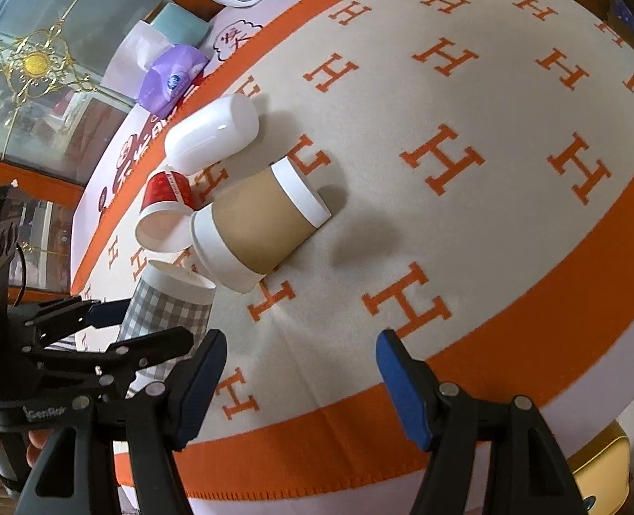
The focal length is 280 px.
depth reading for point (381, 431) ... 164 mm
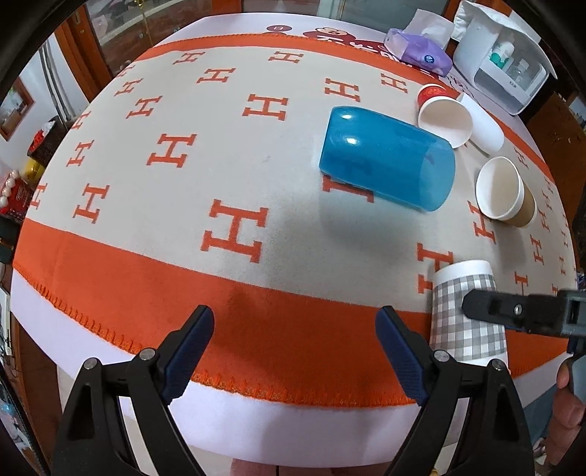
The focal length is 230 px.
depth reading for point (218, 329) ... 143 mm
